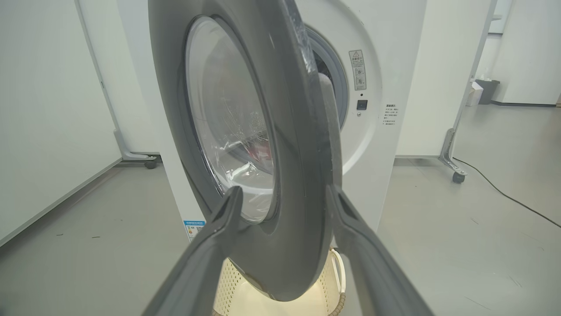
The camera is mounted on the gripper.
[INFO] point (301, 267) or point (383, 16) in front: point (301, 267)
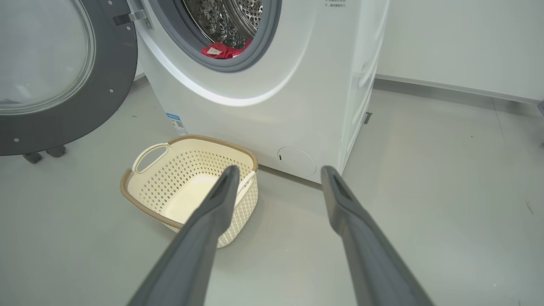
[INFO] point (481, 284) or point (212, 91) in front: point (481, 284)
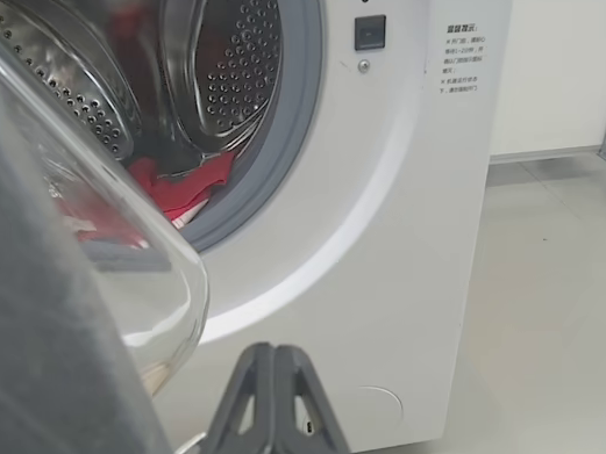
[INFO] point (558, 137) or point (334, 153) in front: point (334, 153)
